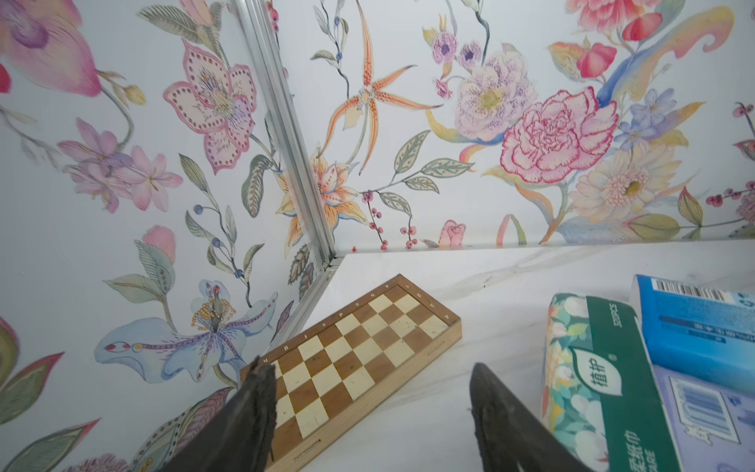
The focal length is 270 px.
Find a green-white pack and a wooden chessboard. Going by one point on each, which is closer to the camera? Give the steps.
Green-white pack: pixel (601, 380), depth: about 16.3 cm
Wooden chessboard: pixel (359, 347), depth: about 30.0 cm
Comparison: 16.3 < 30.0
Closer: green-white pack
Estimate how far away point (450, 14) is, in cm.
38.1
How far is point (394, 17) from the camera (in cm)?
39.8
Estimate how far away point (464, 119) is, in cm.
43.4
